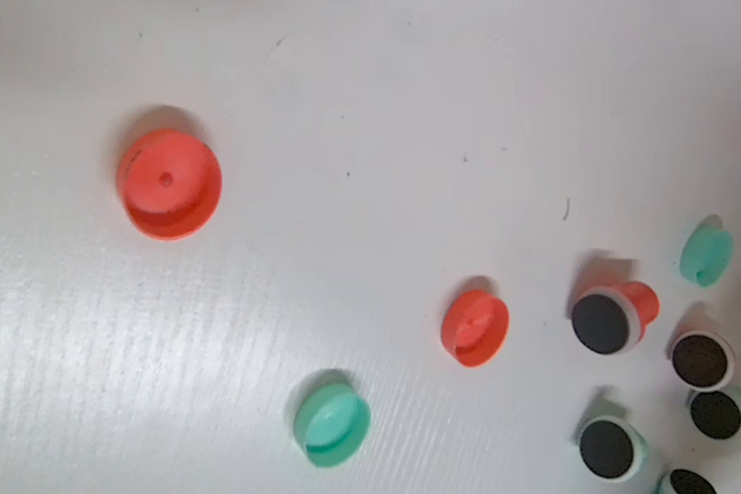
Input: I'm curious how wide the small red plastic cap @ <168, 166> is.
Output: Approximately 1.0 inches
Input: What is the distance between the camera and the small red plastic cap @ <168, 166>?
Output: Approximately 6.8 inches
